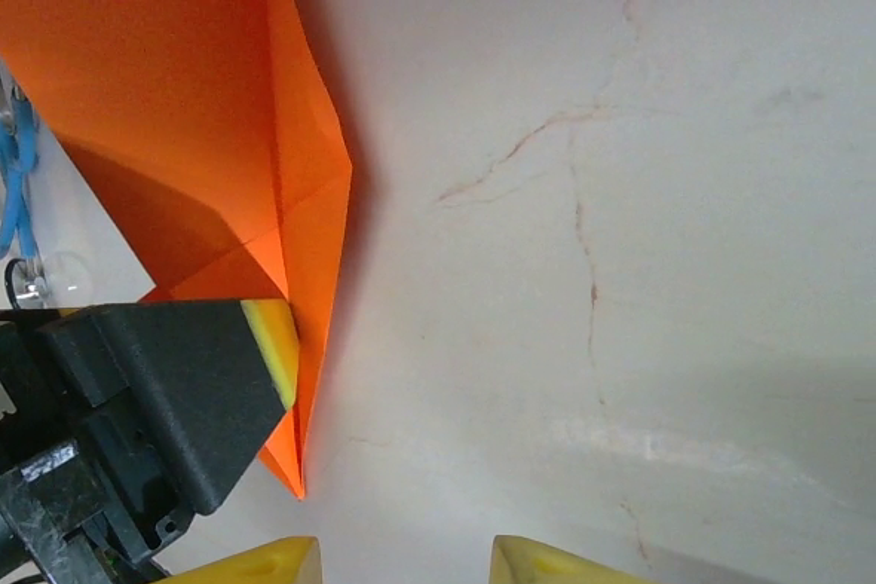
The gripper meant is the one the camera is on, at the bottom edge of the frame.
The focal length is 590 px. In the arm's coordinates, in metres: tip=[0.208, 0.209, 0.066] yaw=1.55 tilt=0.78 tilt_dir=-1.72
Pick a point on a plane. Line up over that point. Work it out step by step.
Plane: at (223, 164)
Where the gripper would land: (581, 441)
Gap right in the picture ≈ -0.110 m
Gap up in the picture ≈ 0.056 m
Picture right, in the arm's axes = (cos(yaw), sin(yaw)) = (cos(1.55), sin(1.55)) = (0.021, 1.000)
Picture up, in the arm's axes = (-sin(yaw), cos(yaw)) = (-1.000, 0.021)
Move = gap right · picture right + gap up · picture up = -0.110 · (0.021, 1.000) + 0.056 · (-1.000, 0.021) = (-0.058, -0.109) m
New position = tip + move = (0.208, 0.209) + (-0.058, -0.109) = (0.150, 0.100) m
Length of the move = √((-0.058)² + (-0.109)²) = 0.123 m
Lined up to begin with (within 0.02 m)? 0.123 ≥ 0.02, so no
